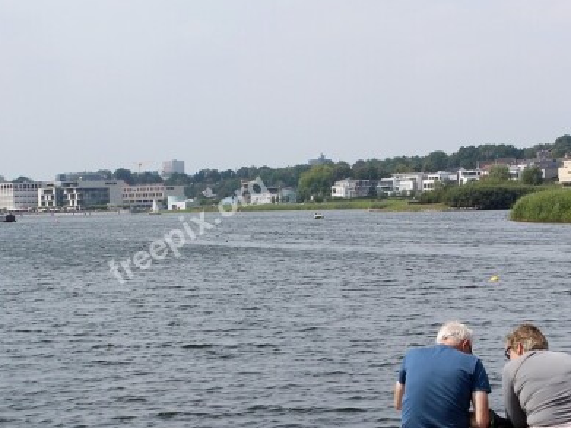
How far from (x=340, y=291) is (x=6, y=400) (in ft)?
101

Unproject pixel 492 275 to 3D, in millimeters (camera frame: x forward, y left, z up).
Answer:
(62716, -9819, -2922)

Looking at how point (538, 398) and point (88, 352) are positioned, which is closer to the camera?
point (538, 398)

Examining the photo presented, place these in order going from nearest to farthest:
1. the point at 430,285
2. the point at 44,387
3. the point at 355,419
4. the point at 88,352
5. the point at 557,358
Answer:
the point at 557,358 → the point at 355,419 → the point at 44,387 → the point at 88,352 → the point at 430,285

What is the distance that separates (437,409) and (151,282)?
52.1 m

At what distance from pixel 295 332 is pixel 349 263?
130 feet

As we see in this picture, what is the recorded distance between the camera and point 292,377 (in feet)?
94.8

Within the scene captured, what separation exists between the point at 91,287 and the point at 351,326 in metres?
25.9

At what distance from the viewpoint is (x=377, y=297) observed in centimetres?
5207

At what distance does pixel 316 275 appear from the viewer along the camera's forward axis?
6801 centimetres

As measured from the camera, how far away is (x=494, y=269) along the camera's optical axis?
68.3 meters

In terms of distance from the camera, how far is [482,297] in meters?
51.4

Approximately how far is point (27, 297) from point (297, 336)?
2261 centimetres

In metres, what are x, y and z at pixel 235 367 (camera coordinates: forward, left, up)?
(31.18, 1.18, -3.66)

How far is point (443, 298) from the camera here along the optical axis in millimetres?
51025

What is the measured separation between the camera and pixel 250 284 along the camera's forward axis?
2451 inches

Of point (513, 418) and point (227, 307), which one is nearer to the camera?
point (513, 418)

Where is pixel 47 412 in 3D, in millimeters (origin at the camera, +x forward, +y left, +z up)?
(24715, 4536, -3783)

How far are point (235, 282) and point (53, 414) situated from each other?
129ft

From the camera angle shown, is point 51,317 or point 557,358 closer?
point 557,358

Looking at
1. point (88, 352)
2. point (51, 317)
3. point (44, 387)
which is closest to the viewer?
point (44, 387)

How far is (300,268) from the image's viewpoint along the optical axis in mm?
75251

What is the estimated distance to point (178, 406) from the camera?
82.8 feet
